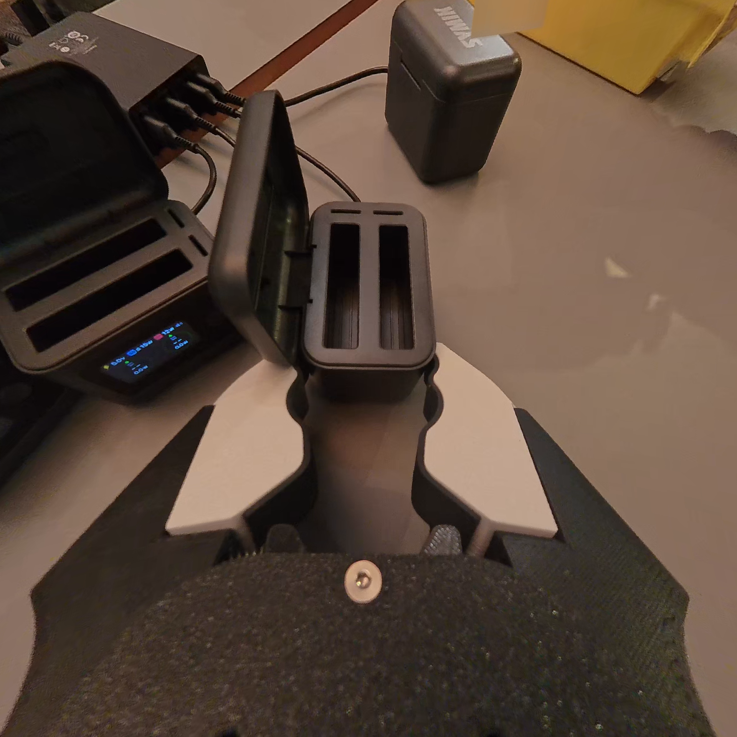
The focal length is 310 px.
How much more depth does the spot at pixel (x=401, y=108) have than the empty charger @ (x=369, y=286)?
=> 3 inches
Measure the spot at pixel (x=401, y=108) to the spot at pixel (x=115, y=386), straight line.
=> 9 inches
what is distance between the spot at pixel (x=98, y=695) and the empty charger @ (x=369, y=286)
=> 4 inches
What's the depth of the spot at pixel (x=94, y=507) in this frame?
=> 5 inches
please estimate depth for the spot at pixel (x=356, y=369)
=> 4 inches
Is the spot at pixel (x=58, y=487) more than 4 inches from where the picture was taken? Reply YES or NO.
=> YES
How far back from the lens is the spot at pixel (x=612, y=27)?
=> 9 inches
When you look at this picture and think about how far things are from the camera, which would you say is nearer, the spot at pixel (x=115, y=386) or the spot at pixel (x=98, y=695)?
=> the spot at pixel (x=98, y=695)
